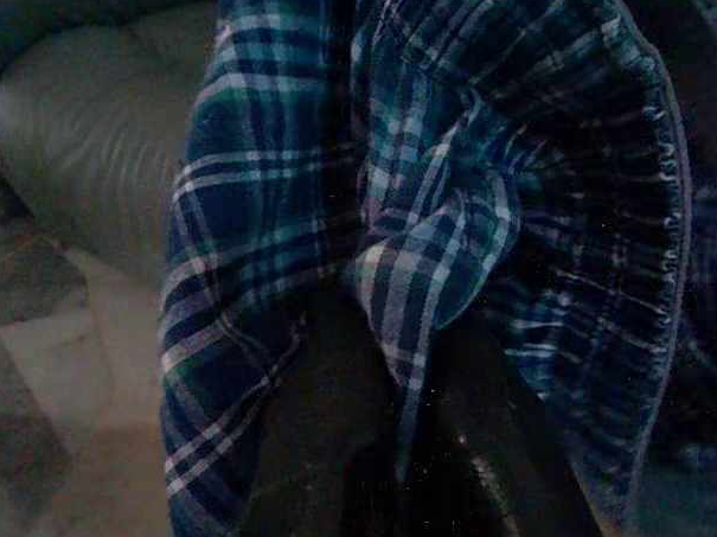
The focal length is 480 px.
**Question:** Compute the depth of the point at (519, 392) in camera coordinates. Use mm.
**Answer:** around 62 millimeters

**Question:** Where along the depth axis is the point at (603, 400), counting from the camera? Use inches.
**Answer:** around 3.7 inches

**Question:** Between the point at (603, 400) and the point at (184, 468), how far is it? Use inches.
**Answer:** around 3.1 inches

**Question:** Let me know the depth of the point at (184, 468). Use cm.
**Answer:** around 8.3 centimeters

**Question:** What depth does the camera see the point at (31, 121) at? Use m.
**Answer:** around 0.592 meters

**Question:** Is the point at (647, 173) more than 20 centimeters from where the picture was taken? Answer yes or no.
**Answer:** no

